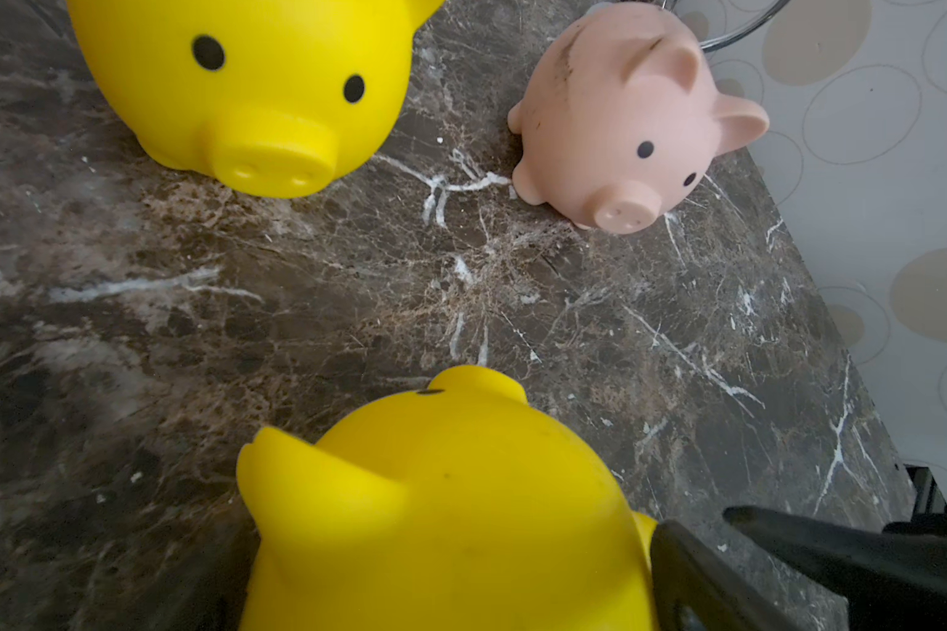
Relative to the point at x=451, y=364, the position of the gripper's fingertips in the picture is lower.
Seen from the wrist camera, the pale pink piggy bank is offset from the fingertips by 84 mm to the right.
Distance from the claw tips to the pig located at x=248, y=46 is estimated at 122 mm.
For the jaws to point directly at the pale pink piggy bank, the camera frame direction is up.
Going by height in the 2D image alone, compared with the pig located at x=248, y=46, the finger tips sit lower.
